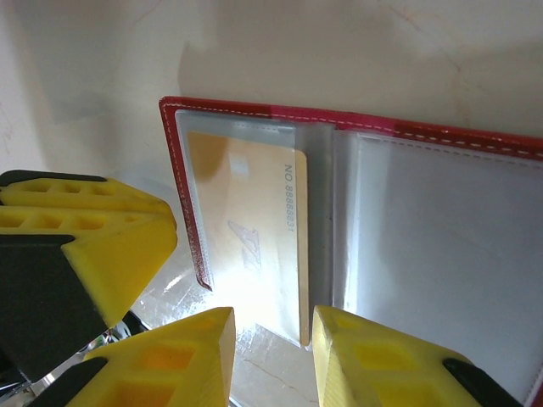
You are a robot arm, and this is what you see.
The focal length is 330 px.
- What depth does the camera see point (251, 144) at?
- 0.109m
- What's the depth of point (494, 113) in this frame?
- 0.073m
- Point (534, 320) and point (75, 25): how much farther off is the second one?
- 0.086m
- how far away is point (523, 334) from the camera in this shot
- 0.087m
